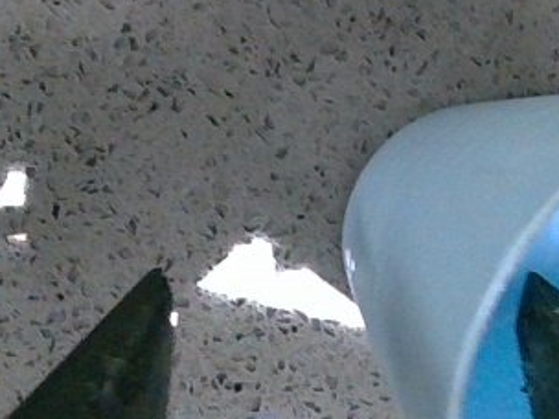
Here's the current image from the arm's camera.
<question>What is the distance between the camera and the surface at (515, 250)? A rough figure will do. Say it as you would aloud.</question>
<answer>Eight centimetres</answer>
<question>What depth does the camera see the surface at (11, 68) at? A rough figure will do. Say it as you would aloud.</question>
<answer>Fourteen centimetres</answer>
<question>How much more distant than the surface at (61, 418) is the surface at (409, 65)? A rough figure will do. Say it as you would aloud.</question>
<answer>Nine centimetres</answer>
<question>Could you work out the distance between the surface at (116, 337) and the surface at (11, 68)? A rough figure will do. Say it as you would aloud.</question>
<answer>Eight centimetres</answer>
<question>Distance of the surface at (379, 405) from the lens? A rough figure will do. Say it as you would aloud.</question>
<answer>Seventeen centimetres</answer>
